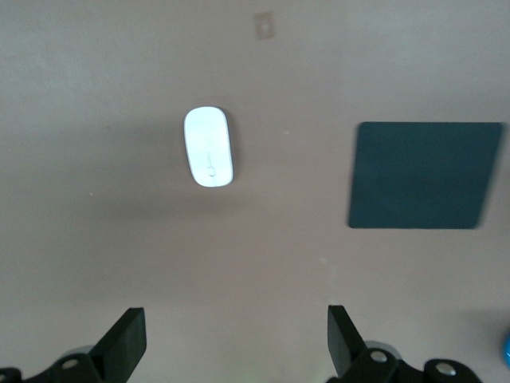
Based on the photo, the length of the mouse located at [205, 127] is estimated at 11.3 cm.
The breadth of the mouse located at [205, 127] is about 5.9 cm.
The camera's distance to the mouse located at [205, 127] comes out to 41.9 cm.
